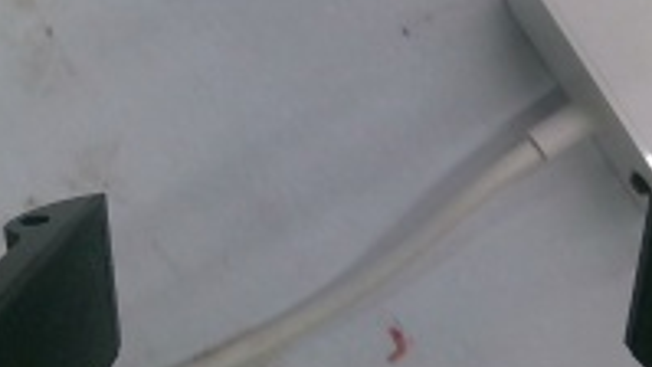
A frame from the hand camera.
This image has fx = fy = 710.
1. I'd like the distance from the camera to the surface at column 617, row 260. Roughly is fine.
21 cm
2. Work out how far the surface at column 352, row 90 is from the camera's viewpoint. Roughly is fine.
21 cm
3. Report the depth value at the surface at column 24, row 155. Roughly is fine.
22 cm
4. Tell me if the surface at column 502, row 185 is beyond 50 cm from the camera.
No
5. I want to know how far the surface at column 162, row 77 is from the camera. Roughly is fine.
21 cm
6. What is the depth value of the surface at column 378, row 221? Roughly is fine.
21 cm
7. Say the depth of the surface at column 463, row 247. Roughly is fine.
21 cm
